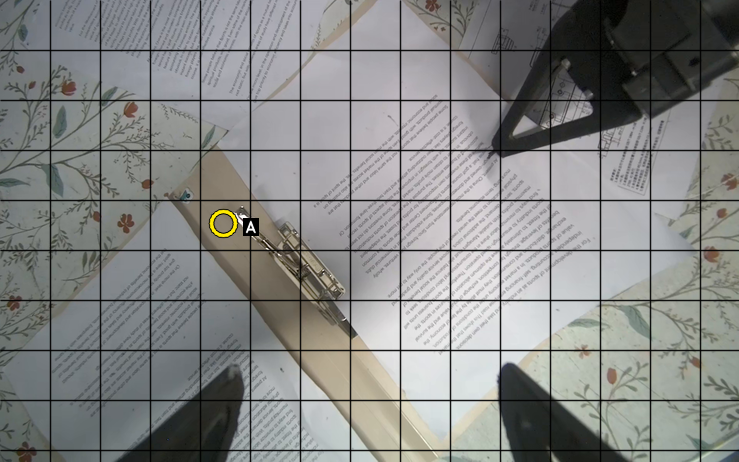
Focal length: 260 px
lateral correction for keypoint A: left
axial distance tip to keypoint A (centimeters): 15.2
